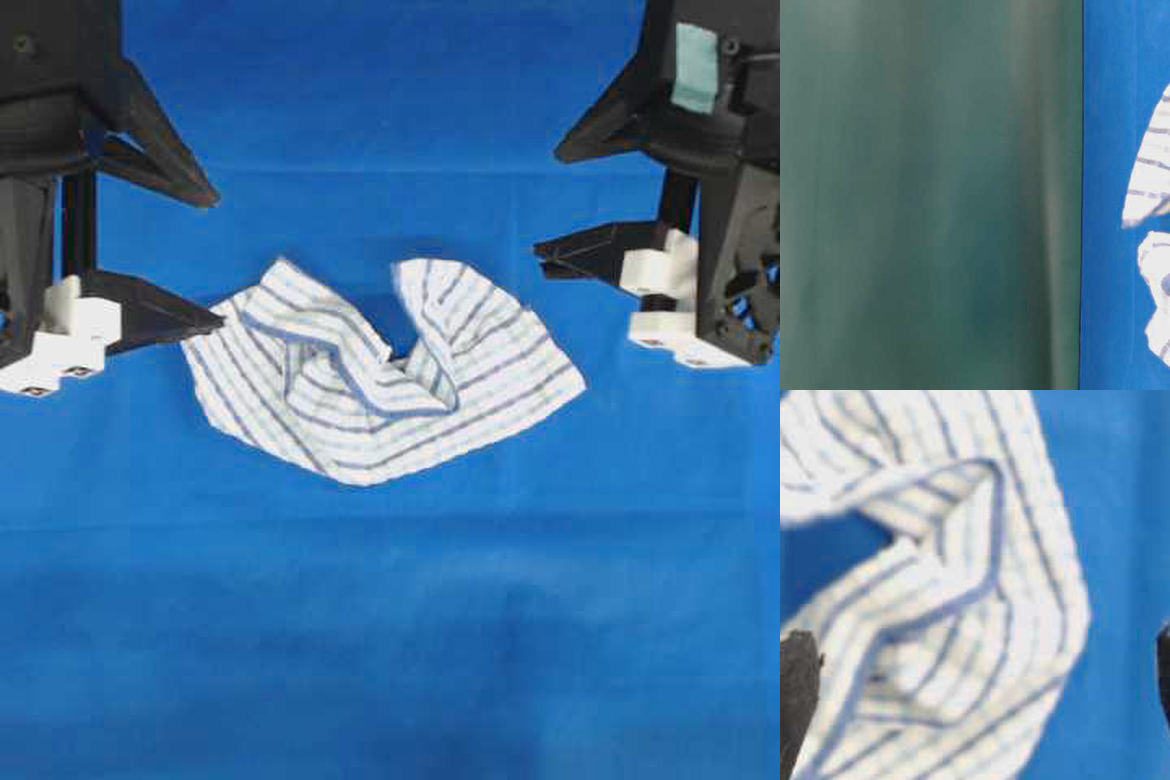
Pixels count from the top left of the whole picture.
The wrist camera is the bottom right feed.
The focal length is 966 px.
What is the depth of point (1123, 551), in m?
0.505
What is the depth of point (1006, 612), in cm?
46.3
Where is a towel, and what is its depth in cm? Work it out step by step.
Location: (923, 606)
Edges: (814, 597), (1082, 574)
Apparent span = √((1082 - 814)² + (597 - 574)²) = 269 px
Physical span ≈ 12.9 cm
Distance from the camera = focal length × physical span / apparent span = 966 × 12.9 / 269 = 46.3 cm
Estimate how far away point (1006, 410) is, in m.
0.485
